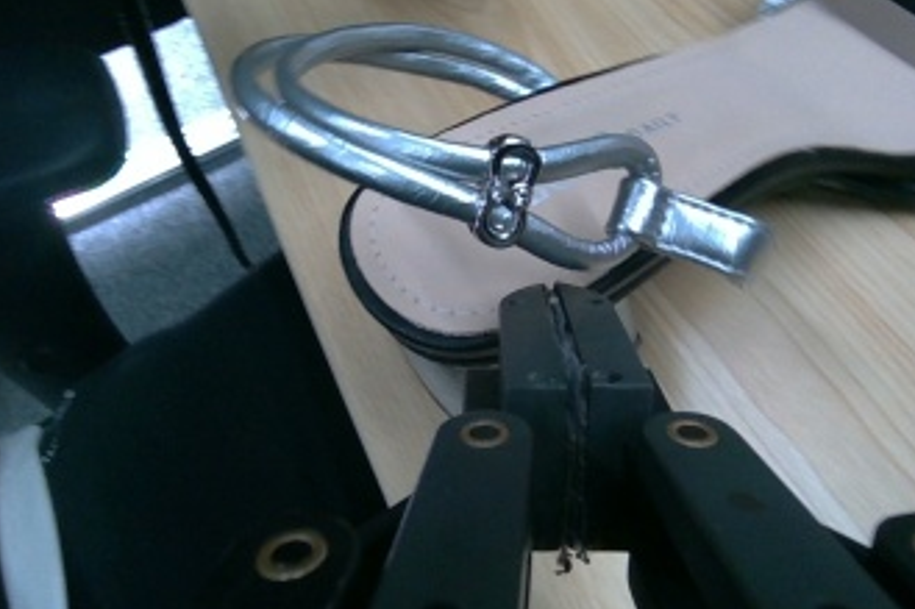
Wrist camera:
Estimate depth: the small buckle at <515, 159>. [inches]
That's 3.5 inches.
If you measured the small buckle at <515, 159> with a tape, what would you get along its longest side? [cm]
Looks like 1.6 centimetres.
